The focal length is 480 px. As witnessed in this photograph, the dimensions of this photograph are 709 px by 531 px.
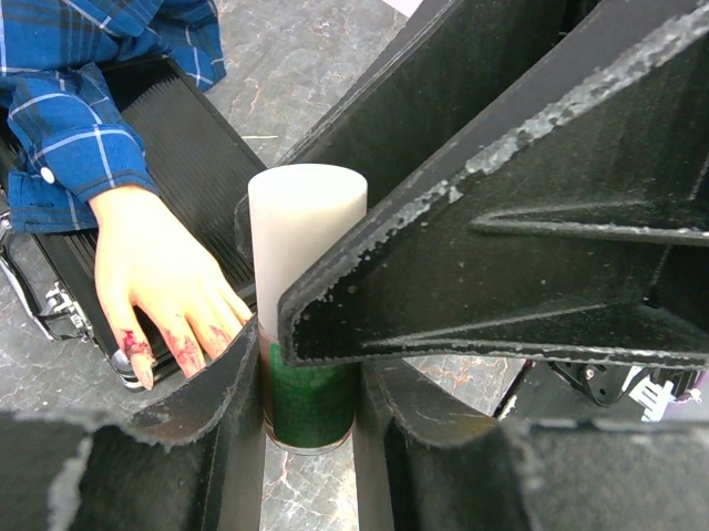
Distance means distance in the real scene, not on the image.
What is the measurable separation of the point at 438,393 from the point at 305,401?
30mm

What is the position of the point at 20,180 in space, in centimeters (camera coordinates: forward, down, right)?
(34.8, -6.5, -25.8)

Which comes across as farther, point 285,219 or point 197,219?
point 197,219

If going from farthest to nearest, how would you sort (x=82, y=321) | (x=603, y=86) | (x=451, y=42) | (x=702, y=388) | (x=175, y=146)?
(x=702, y=388), (x=175, y=146), (x=82, y=321), (x=451, y=42), (x=603, y=86)

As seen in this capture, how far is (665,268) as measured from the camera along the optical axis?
94 millimetres

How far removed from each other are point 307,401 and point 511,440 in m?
0.069

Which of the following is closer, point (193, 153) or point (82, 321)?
point (82, 321)

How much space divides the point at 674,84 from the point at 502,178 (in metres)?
0.030

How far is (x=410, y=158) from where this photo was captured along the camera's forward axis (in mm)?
115

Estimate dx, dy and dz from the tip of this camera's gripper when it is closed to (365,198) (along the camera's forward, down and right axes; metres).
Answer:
(-0.059, -0.031, 0.015)

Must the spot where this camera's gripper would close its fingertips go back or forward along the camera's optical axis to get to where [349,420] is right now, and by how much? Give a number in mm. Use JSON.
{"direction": "back", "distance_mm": 35}

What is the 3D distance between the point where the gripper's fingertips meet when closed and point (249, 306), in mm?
254

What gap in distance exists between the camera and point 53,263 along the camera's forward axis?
0.345 meters

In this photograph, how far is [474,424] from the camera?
0.238 ft

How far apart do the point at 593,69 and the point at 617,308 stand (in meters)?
0.048

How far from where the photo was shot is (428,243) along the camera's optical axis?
7.3 centimetres

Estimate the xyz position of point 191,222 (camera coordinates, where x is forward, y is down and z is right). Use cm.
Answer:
(39.8, -3.6, -13.9)

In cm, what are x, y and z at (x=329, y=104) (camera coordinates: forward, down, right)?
(60.9, -20.5, -3.3)

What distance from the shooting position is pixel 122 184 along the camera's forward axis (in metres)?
0.334

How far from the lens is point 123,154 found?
0.342 metres

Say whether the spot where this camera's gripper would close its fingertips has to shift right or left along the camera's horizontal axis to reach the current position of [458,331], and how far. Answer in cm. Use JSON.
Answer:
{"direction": "right", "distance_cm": 3.1}

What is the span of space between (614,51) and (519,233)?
0.027 metres

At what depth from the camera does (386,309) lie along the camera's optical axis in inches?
3.03

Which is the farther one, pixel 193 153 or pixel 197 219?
pixel 193 153

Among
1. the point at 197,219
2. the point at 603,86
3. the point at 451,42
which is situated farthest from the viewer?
the point at 197,219

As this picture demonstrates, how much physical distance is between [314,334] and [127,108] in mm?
455

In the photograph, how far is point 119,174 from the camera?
0.334 m
